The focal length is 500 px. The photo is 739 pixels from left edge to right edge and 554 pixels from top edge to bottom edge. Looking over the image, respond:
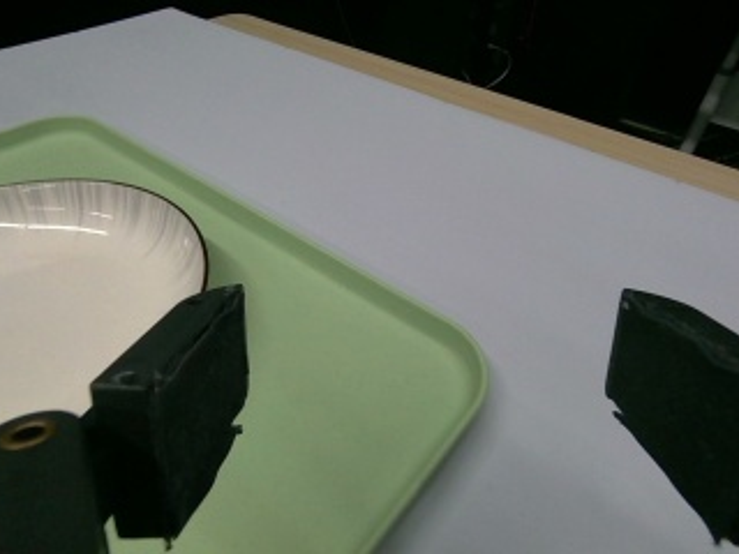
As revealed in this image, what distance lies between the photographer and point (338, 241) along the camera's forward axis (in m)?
0.297

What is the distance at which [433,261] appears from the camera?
0.284 m

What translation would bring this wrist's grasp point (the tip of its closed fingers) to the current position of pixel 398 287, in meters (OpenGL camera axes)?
(0.005, 0.001, -0.157)

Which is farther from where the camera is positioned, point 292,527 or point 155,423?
point 292,527

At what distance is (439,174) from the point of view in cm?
34.9

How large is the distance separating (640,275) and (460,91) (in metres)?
0.283

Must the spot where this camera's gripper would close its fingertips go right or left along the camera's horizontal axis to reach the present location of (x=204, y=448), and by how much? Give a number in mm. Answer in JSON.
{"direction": "left", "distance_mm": 36}

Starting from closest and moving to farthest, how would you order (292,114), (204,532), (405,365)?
(204,532) < (405,365) < (292,114)

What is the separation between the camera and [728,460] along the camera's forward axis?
0.069 metres

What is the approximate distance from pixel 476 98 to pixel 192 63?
27.5 centimetres

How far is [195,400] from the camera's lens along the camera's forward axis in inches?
2.88

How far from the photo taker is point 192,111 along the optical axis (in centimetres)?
41.4

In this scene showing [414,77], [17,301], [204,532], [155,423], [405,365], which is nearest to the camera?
[155,423]

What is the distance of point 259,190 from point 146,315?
0.119 metres

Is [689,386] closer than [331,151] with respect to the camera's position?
Yes

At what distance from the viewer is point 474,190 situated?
0.336m

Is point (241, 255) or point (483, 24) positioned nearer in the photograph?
point (241, 255)

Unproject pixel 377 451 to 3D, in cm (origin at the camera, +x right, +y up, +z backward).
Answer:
(0.3, -6.9, -19.9)

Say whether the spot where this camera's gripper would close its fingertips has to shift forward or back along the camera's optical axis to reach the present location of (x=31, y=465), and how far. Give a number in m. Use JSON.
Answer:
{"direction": "back", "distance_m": 0.057}

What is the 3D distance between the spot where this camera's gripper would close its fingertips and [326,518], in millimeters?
108

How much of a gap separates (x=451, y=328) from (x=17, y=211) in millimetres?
238

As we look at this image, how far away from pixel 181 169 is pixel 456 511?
26.0cm

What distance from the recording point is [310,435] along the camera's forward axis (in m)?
0.204

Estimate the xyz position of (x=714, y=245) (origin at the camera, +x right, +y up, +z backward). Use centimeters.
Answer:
(20.8, 1.9, -29.7)

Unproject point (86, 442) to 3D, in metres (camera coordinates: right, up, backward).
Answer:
(-0.035, -0.021, -0.063)

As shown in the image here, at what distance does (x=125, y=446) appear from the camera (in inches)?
2.54
